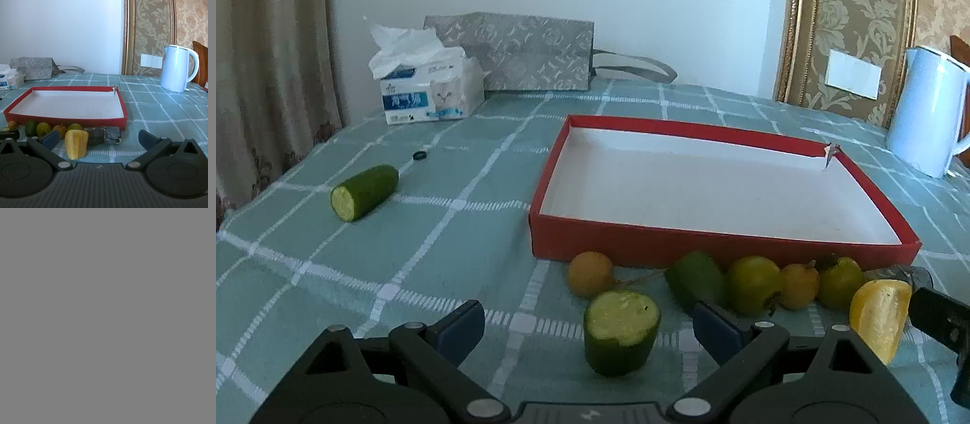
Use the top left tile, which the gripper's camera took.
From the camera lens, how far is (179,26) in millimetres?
679

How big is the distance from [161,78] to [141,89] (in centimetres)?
17.8

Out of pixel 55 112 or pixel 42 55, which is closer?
pixel 55 112

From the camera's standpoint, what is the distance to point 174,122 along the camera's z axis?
0.297 metres

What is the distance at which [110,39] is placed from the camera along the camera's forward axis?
78.8cm

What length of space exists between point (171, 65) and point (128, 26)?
1.284 feet

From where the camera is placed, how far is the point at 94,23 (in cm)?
73.1

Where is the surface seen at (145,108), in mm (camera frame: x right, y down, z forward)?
(133, 15, 366)

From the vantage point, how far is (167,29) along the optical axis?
662mm

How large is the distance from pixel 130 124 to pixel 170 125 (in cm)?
11.5

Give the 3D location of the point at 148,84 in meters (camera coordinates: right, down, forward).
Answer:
(0.230, -0.101, 0.589)

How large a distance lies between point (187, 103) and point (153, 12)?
2.222ft

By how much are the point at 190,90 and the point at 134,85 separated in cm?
37.0

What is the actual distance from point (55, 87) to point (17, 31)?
0.867 metres

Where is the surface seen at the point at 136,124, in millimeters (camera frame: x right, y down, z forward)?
(81, 50, 292)

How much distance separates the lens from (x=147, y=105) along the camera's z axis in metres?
0.382

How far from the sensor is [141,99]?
423 millimetres

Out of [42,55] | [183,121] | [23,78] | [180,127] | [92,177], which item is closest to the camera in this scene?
[92,177]

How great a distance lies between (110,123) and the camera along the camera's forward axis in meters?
0.249

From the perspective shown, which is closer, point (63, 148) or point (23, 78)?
point (63, 148)

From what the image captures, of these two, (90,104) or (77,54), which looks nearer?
(90,104)

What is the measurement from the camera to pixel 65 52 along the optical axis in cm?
82.0

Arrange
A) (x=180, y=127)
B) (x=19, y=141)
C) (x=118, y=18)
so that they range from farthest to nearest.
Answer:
(x=118, y=18)
(x=180, y=127)
(x=19, y=141)
